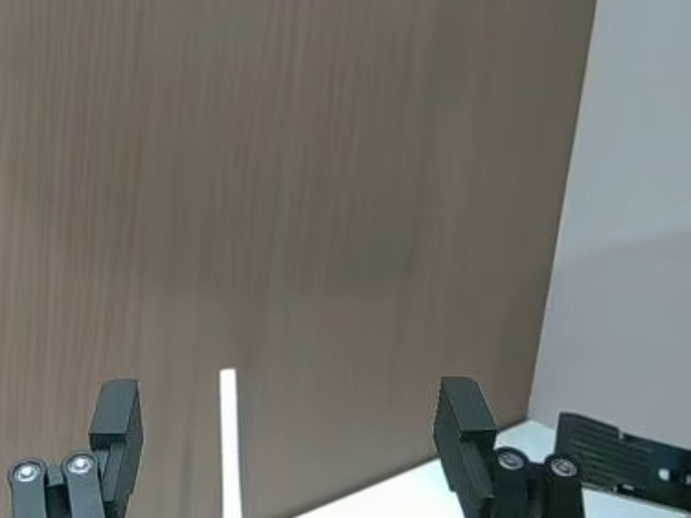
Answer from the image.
Distance, the spot at (283, 427) to the spot at (68, 384)?
Options: 63.9 cm | 18.4 cm | 34.3 cm
18.4 cm
How far into the scene is the spot at (54, 213), counting from the camera?
Options: 119.4 cm | 35.1 cm | 64.7 cm
35.1 cm
As seen in the photo, which lies farther from the camera: the spot at (283, 427) or the spot at (68, 384)?
Options: the spot at (68, 384) | the spot at (283, 427)
the spot at (283, 427)
What is the true 3D distance from the spot at (241, 129) to the spot at (87, 96)?
Options: 10.3 cm | 24.2 cm | 6.7 cm | 15.8 cm
10.3 cm
quick check: the spot at (623, 318) or the spot at (87, 96) closer to cam?
Options: the spot at (623, 318) | the spot at (87, 96)
the spot at (87, 96)
For this image, determine the depth of the spot at (241, 129).
Options: 5.9 cm | 11.5 cm | 42.9 cm | 22.2 cm
42.9 cm
Tell me the distance from the viewpoint to the spot at (158, 318).
Options: 21.3 cm | 11.0 cm | 5.7 cm | 41.3 cm
41.3 cm
